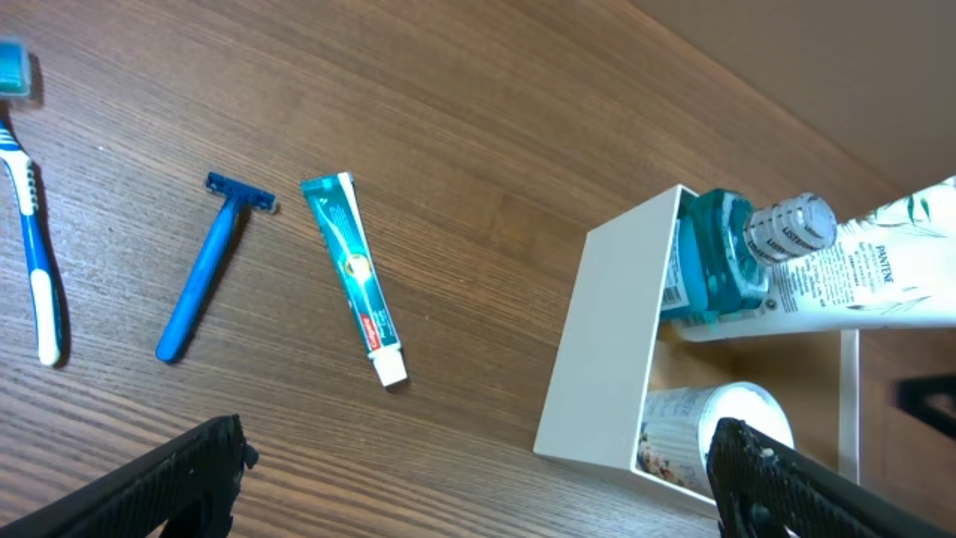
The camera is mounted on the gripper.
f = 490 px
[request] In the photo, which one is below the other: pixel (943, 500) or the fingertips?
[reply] pixel (943, 500)
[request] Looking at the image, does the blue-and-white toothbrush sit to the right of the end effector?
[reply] nope
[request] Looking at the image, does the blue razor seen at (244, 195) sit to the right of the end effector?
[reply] nope
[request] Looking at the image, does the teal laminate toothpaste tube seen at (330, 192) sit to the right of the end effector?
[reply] nope
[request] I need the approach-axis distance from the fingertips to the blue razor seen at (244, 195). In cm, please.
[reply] 21cm
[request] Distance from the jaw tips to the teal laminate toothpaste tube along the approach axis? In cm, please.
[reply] 24cm
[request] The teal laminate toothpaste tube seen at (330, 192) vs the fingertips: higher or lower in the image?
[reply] higher
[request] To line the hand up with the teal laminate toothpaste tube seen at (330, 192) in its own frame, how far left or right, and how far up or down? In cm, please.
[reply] 10cm to the left, then 2cm down
